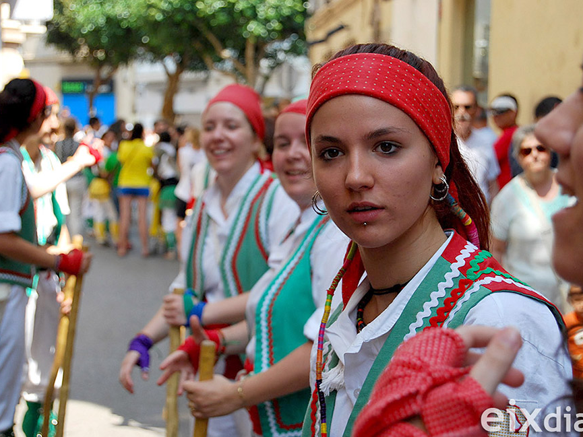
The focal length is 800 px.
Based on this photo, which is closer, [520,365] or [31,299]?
[520,365]

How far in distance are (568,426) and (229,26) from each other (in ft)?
90.2

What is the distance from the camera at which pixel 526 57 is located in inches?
344

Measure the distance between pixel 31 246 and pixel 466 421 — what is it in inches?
131

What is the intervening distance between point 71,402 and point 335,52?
477cm

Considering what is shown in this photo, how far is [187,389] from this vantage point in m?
2.42

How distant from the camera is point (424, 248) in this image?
1.72m

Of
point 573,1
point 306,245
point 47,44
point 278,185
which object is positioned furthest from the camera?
point 47,44

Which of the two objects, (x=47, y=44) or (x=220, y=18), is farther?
(x=47, y=44)

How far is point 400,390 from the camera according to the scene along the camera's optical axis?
3.37ft

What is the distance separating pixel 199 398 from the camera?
2.40 metres

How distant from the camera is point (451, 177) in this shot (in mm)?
1803

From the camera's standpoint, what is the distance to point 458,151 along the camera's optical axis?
1.82 metres

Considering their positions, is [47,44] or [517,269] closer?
[517,269]

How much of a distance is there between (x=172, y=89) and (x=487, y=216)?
32035mm

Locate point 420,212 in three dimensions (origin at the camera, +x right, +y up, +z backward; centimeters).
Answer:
(27, 1, -169)

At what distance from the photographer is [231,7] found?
26.6m

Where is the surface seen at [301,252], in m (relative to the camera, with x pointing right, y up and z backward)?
(0.03, -0.11, -2.71)

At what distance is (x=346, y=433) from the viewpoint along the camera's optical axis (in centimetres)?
164

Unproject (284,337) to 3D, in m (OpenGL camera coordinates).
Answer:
(-0.02, -0.40, -2.67)

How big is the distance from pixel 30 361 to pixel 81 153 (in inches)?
51.7

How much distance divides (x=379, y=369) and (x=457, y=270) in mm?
252

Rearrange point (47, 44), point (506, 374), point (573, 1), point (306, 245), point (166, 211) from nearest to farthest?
point (506, 374) → point (306, 245) → point (573, 1) → point (166, 211) → point (47, 44)
